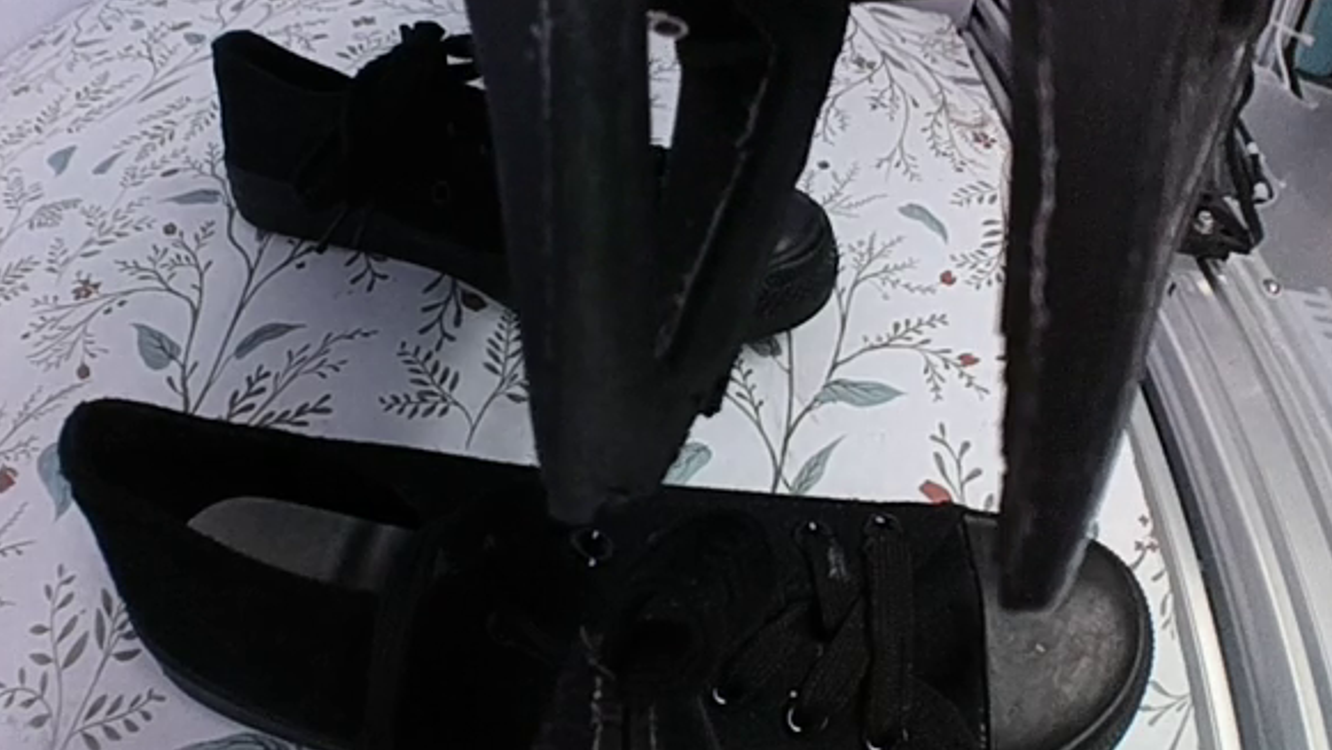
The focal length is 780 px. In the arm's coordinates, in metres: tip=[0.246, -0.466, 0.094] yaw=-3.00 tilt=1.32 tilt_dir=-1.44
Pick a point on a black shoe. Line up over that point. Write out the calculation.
Black shoe: pixel (372, 161)
Going straight down, the gripper lands at: (626, 666)
Error right in the image ≈ -0.085 m
Error up in the image ≈ 0.180 m
Image right, in the arm's axes = (cos(yaw), sin(yaw)) = (cos(-3.00), sin(-3.00)) = (-0.990, -0.141)
Image up, in the arm's axes = (-sin(yaw), cos(yaw)) = (0.141, -0.990)
Move = error right × image right + error up × image up = -0.085 × (-0.990, -0.141) + 0.180 × (0.141, -0.990) = (0.110, -0.166) m
Target = tip + move = (0.246, -0.466) + (0.110, -0.166) = (0.356, -0.632) m
Distance to move = √(0.110² + (-0.166)²) = 0.199 m
Lined up before moving (within 0.02 m)? 0.199 ≥ 0.02, so no
